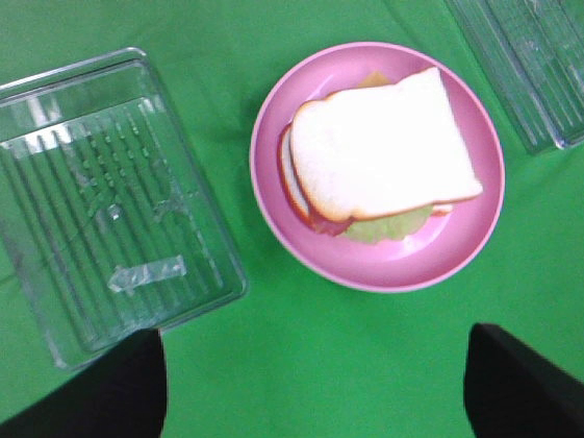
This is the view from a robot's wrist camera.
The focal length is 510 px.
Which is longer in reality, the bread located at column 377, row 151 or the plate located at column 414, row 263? The plate
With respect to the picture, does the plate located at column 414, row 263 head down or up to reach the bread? Up
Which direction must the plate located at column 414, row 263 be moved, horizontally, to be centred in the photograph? Left
